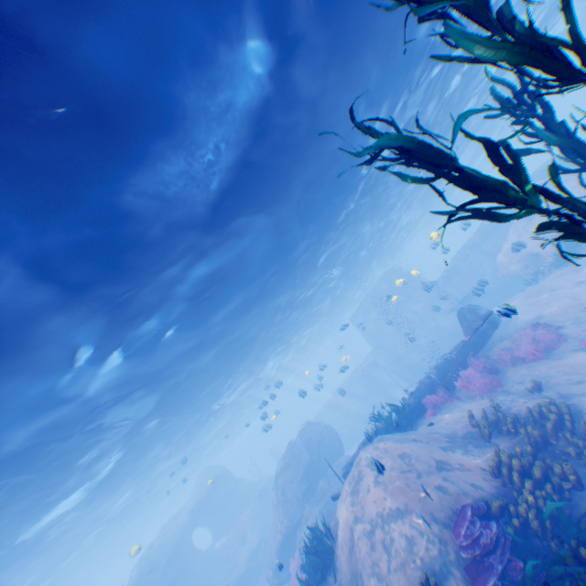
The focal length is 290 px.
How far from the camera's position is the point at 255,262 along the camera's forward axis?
47.0 ft

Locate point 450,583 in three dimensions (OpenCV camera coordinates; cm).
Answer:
(345, 638, 643)

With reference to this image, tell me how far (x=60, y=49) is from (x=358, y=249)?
23.5 m

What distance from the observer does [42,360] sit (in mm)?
8922

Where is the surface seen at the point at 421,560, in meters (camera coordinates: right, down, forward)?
(3.04, 6.32, 6.92)

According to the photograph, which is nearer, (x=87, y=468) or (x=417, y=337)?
(x=87, y=468)

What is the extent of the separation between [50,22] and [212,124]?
11.6 feet

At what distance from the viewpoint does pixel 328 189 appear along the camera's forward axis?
1452 centimetres

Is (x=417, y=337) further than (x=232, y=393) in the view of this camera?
Yes

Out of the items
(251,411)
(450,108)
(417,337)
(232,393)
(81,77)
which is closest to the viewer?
(81,77)

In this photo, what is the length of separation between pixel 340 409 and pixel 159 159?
35.2 meters

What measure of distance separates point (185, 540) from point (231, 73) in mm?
34057

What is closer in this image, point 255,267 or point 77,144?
point 77,144

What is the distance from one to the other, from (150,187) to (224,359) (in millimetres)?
15071

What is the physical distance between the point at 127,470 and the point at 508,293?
34.8 metres

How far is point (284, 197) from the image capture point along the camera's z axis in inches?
483

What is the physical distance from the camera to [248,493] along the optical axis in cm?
3281

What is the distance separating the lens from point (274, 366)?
3494 cm

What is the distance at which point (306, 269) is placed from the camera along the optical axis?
66.0ft

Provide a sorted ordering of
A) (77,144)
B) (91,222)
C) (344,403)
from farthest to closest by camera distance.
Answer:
(344,403), (91,222), (77,144)

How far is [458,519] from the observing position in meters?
6.65

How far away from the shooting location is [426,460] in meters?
8.76

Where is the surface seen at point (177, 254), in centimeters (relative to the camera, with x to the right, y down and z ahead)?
(-394, -133, 998)
